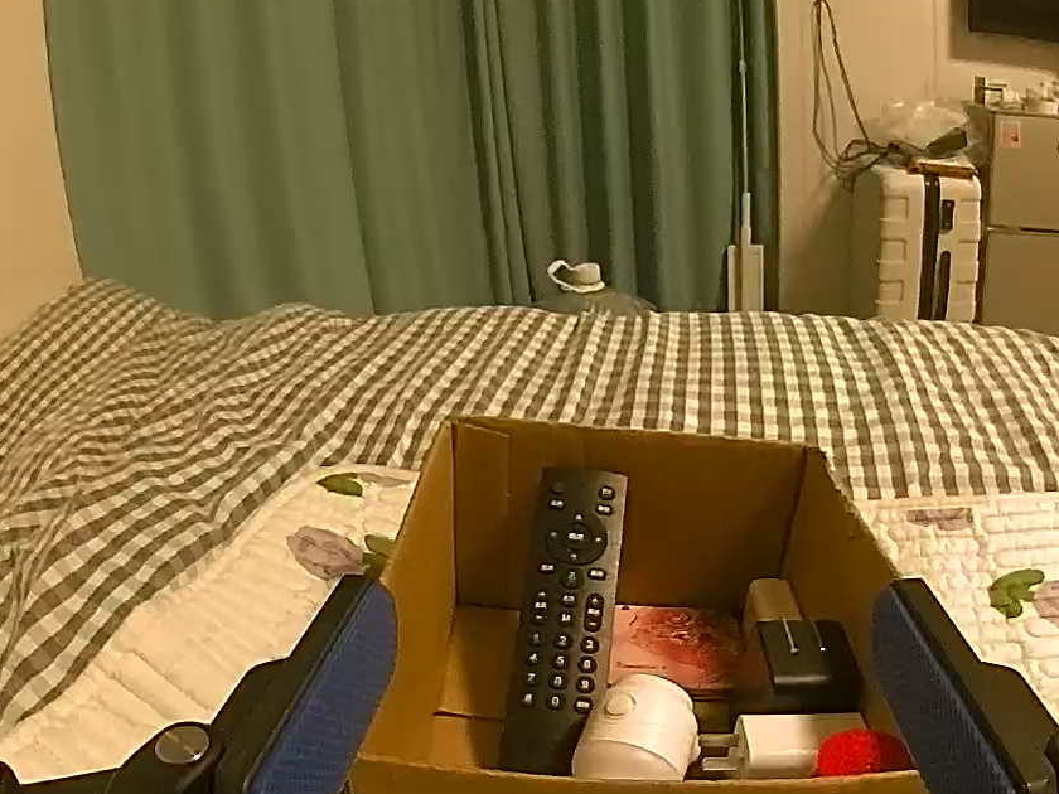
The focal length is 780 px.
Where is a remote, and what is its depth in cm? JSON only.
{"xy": [578, 526], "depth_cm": 35.5}
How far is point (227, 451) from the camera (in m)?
0.469
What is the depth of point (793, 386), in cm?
56.7
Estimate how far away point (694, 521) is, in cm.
38.5
